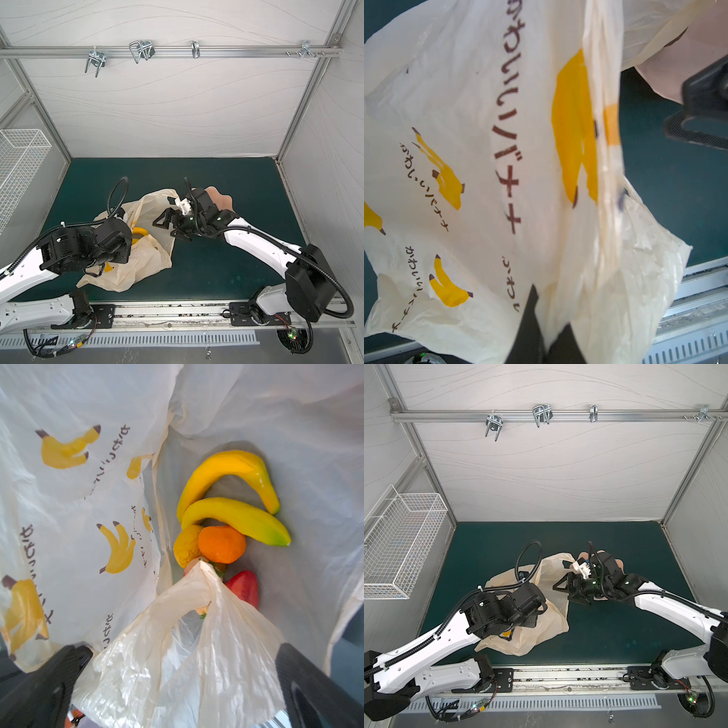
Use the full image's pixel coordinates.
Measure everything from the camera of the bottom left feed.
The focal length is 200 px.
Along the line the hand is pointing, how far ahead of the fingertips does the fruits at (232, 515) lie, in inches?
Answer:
6.9
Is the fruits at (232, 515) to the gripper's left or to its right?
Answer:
right
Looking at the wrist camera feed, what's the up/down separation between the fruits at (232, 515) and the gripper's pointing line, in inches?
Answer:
0.2 up
